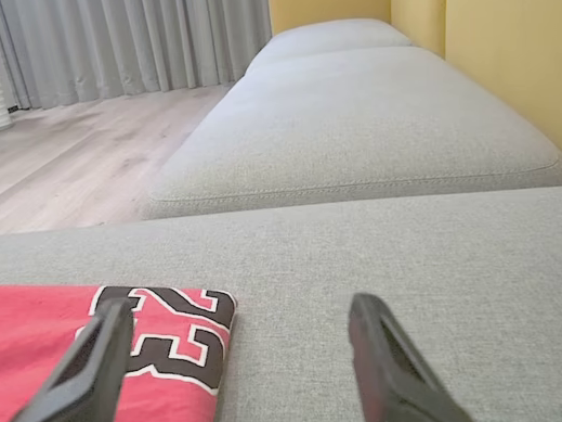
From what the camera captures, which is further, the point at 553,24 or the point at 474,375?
the point at 553,24

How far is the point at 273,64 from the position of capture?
4.863 ft

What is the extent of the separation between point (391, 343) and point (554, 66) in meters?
0.806

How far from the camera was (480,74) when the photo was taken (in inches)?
46.81

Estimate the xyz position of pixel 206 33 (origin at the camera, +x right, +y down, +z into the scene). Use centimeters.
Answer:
(-51.0, -118.6, 369.9)

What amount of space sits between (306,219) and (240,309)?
0.153 meters

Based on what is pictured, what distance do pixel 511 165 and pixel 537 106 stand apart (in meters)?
0.248

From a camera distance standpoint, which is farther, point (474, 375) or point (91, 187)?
point (91, 187)

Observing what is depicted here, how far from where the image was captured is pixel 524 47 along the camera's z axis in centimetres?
91.3

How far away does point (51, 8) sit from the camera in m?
3.702

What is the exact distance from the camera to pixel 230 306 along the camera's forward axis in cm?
29.5

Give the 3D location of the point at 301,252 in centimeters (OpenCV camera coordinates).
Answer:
(1.4, 2.9, 38.0)

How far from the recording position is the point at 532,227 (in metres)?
0.391

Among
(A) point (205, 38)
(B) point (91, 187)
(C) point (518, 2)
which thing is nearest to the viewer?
(C) point (518, 2)

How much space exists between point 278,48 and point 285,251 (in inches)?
69.86

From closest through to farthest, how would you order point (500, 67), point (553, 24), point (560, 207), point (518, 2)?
point (560, 207)
point (553, 24)
point (518, 2)
point (500, 67)

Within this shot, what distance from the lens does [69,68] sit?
3848 millimetres

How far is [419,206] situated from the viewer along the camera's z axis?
46.1 centimetres

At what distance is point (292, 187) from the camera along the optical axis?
0.659 metres

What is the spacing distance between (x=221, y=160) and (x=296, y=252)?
373 millimetres

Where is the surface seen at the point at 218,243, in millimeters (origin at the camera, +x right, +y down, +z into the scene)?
(-49, 25, 412)

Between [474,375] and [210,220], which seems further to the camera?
[210,220]

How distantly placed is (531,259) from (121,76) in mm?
3862
